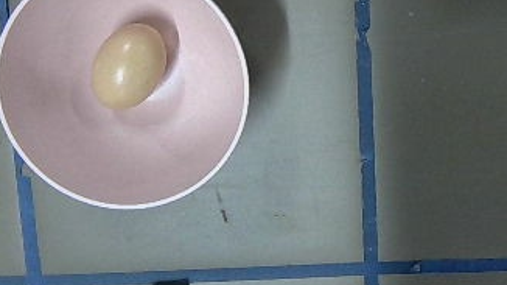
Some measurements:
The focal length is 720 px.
Is the egg narrow enough for a 100 millimetres grip? Reply YES or NO. YES
Which is it in the photo: is the egg up or down from the pink bowl near (140, 158)? Up
Which way does the egg need to move, left or right, to be horizontally centred in the photo? Right
